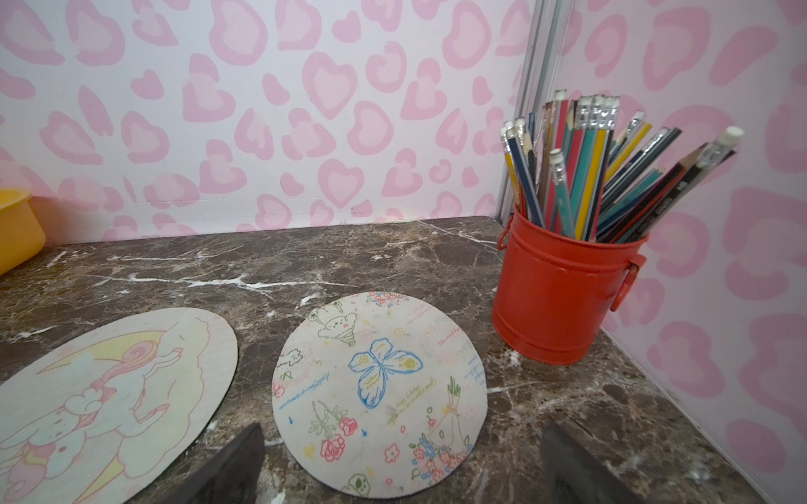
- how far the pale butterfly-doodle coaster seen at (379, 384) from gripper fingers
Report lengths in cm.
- 14.6 centimeters
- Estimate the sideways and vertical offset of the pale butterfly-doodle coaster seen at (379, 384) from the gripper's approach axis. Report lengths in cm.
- left 2.3 centimeters and down 10.5 centimeters
